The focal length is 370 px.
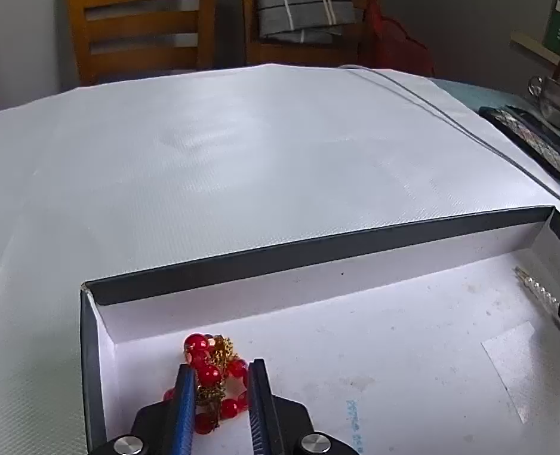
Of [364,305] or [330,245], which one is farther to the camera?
[364,305]

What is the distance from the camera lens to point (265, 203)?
227 millimetres

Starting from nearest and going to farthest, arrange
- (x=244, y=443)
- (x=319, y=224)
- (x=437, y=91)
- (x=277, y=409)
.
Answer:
(x=277, y=409) < (x=244, y=443) < (x=319, y=224) < (x=437, y=91)

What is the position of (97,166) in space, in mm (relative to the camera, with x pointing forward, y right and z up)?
(244, -131, 49)

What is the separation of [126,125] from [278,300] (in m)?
0.227

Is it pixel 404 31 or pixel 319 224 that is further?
pixel 404 31

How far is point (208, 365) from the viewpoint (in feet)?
0.419

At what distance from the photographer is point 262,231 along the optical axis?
8.20 inches

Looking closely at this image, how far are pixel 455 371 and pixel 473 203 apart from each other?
0.163 m

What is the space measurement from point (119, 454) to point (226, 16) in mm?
1100

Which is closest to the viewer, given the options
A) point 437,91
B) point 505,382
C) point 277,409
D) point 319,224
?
point 277,409

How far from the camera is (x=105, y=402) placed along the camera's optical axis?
10.1cm

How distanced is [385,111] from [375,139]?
0.082m

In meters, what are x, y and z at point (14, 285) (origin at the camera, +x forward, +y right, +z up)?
(0.156, -0.140, -0.026)

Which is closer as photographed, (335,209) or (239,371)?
(239,371)

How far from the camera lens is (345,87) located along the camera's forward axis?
421mm

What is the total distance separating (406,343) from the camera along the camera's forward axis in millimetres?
160

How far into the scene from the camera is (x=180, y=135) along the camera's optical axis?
285 millimetres

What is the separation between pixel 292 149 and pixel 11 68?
1.038m

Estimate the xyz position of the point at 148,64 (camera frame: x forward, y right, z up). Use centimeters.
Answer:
(93.8, -35.3, 48.1)

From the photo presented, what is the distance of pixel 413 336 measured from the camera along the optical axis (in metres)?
0.163

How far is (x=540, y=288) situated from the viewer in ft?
0.666

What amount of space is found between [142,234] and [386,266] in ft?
0.430
